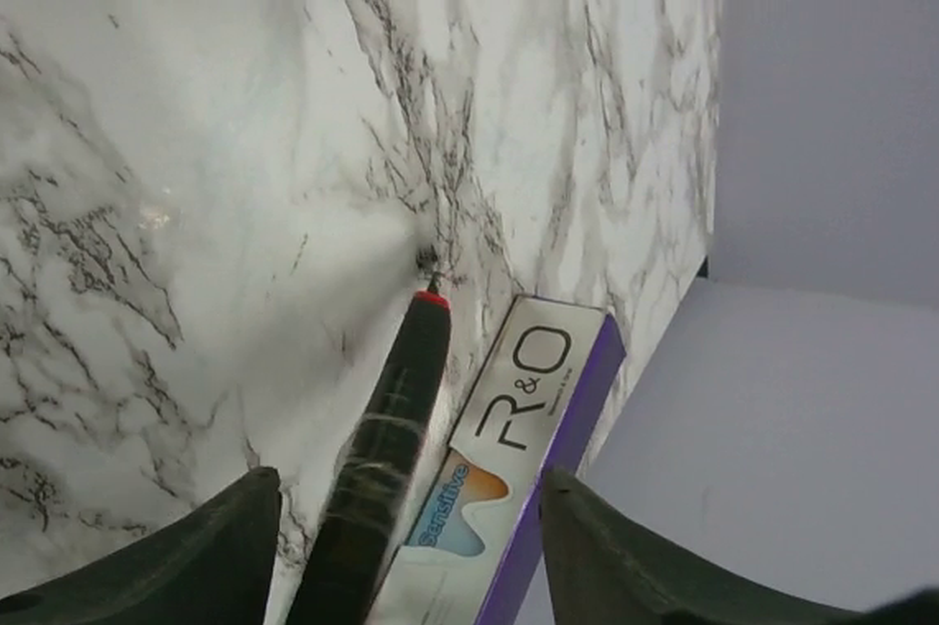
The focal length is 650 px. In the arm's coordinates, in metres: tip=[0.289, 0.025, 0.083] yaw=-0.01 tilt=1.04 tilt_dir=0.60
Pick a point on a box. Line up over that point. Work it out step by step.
Box: at (457, 578)
Spot straight below the gripper: (218, 416)
Offset right in the picture: about 0.081 m
Offset up in the picture: about -0.092 m
Picture right, in the arm's axes = (cos(yaw), sin(yaw)) = (cos(-0.01), sin(-0.01)) = (1.000, -0.010)
Picture up, in the arm's axes = (-sin(yaw), cos(yaw)) = (0.010, 1.000)
Move = offset right * picture right + offset up * picture up = 0.081 * (1.000, -0.010) + (-0.092) * (0.010, 1.000) = (0.080, -0.093) m
New position = tip + move = (0.289, 0.025) + (0.080, -0.093) = (0.369, -0.068) m
Distance to move = sqrt(0.080^2 + (-0.093)^2) = 0.123 m
Already lined up (within 0.02 m)? 0.123 >= 0.02, so no
